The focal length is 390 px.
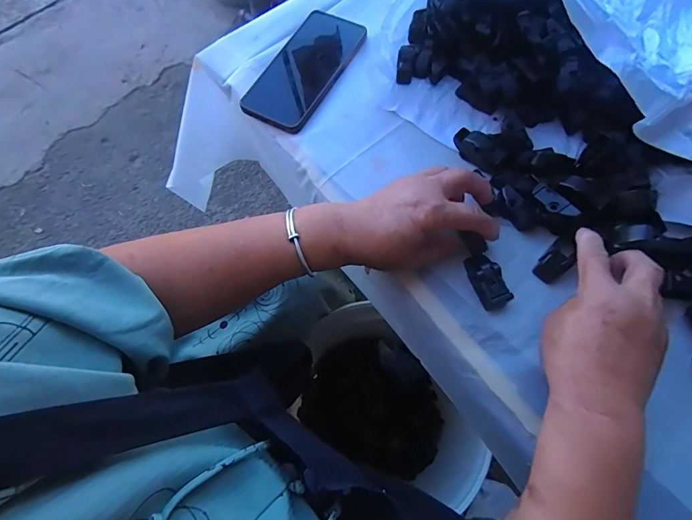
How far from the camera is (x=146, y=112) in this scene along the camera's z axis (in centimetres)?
114.7

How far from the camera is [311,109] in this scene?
426 mm

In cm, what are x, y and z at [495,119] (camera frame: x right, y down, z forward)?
(15.8, -14.9, 41.9)

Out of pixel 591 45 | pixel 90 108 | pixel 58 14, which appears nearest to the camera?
pixel 591 45

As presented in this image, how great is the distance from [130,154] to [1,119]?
0.45 metres

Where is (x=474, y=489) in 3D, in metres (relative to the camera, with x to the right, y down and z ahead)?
(0.153, 0.275, 0.476)

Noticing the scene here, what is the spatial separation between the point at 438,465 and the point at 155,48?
138.9cm

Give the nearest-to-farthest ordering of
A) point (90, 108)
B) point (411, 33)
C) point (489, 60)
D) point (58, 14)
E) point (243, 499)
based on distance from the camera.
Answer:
1. point (243, 499)
2. point (489, 60)
3. point (411, 33)
4. point (90, 108)
5. point (58, 14)

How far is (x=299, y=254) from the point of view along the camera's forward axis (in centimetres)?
31.7

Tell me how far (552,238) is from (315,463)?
0.29 meters

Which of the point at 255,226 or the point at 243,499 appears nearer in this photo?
the point at 243,499

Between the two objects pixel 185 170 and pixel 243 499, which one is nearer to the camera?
pixel 243 499

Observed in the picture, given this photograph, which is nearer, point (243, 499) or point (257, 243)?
point (243, 499)

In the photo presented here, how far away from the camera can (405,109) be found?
1.403 ft

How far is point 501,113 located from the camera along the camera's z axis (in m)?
0.42

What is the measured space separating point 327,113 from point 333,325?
314mm

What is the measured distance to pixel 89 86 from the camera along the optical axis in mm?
1157

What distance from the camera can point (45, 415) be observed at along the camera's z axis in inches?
7.13

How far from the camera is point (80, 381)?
0.20m

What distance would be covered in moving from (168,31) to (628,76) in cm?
139.1

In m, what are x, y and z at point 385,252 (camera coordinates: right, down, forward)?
(0.032, -0.006, 0.318)

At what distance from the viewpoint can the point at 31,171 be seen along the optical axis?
3.510 feet

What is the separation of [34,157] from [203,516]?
1261 mm
